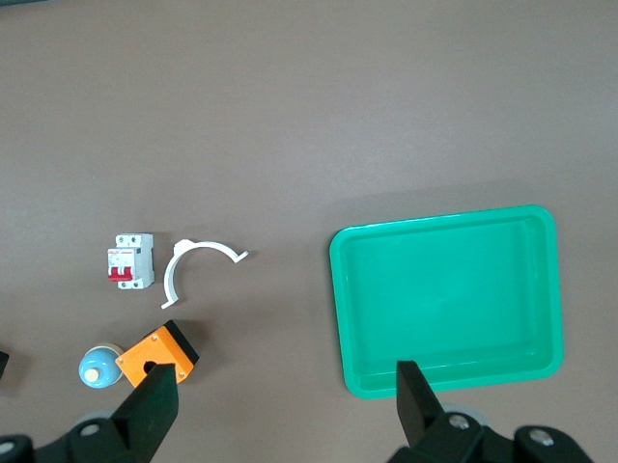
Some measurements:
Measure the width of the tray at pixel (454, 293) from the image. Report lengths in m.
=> About 0.328 m
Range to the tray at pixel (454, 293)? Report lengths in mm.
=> About 573 mm
